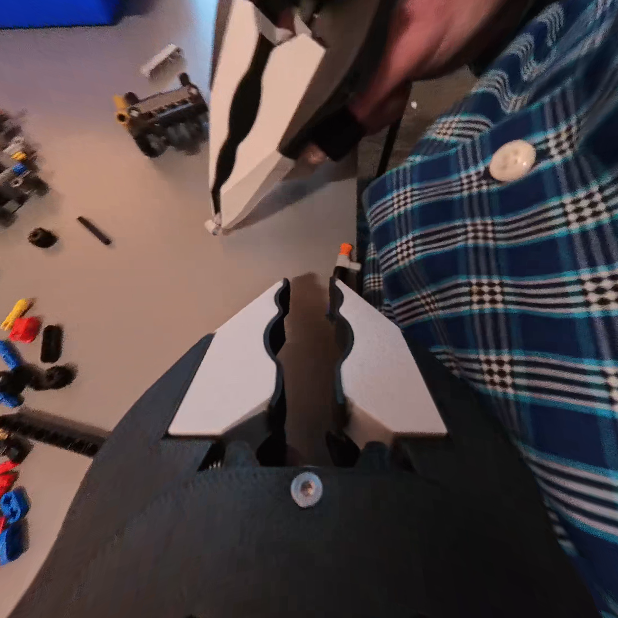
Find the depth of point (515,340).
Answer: About 6.9 cm.
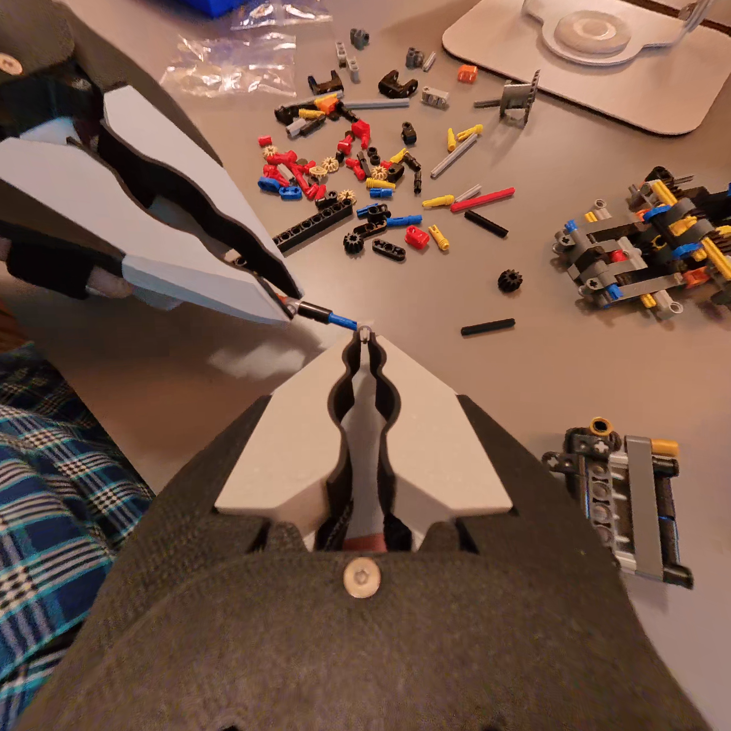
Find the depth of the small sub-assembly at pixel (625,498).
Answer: About 12.9 cm.
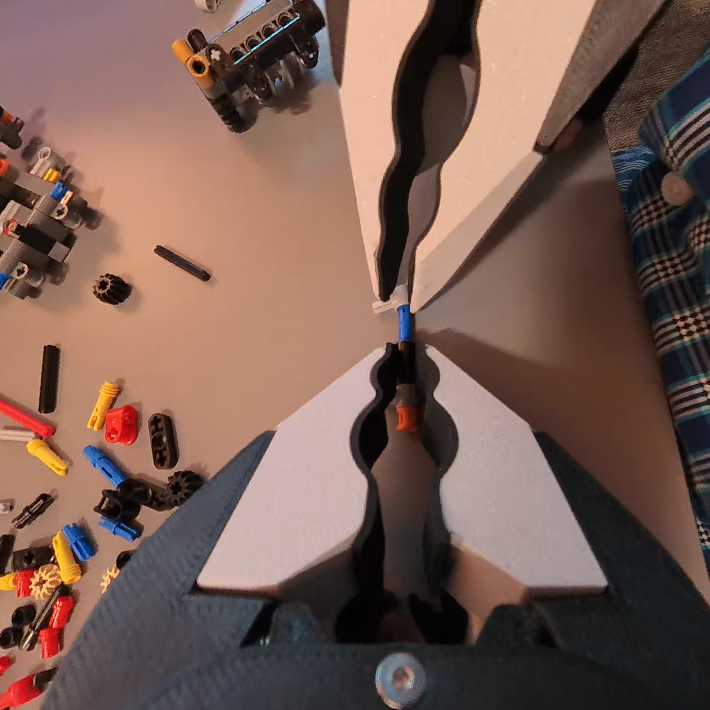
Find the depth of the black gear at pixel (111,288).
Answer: About 19.8 cm.
